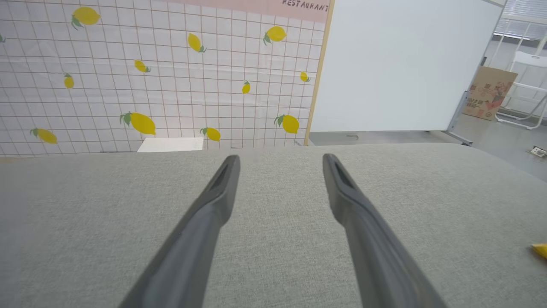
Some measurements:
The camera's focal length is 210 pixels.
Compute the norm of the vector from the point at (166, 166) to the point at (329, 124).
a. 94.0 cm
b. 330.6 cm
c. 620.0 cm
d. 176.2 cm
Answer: a
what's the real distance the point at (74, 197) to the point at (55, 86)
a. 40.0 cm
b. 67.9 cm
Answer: b
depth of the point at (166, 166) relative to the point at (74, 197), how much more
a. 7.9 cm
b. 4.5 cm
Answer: a
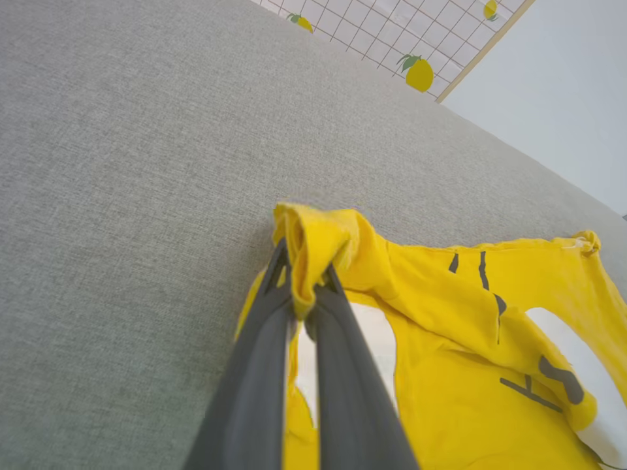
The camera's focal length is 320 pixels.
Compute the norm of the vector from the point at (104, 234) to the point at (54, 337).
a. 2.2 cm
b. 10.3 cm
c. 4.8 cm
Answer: c
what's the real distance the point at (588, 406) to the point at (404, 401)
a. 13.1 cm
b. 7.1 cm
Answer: a
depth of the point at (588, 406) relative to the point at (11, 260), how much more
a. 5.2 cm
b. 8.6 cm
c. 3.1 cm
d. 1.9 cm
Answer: b
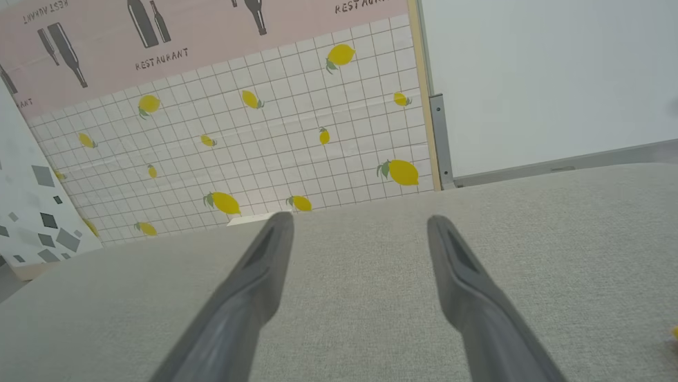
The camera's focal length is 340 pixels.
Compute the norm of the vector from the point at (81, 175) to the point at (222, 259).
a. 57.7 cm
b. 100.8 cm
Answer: b
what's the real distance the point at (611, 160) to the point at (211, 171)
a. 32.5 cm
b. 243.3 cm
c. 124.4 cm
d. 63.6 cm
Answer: c
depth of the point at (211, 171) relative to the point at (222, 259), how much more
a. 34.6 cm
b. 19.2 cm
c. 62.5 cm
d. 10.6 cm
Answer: c
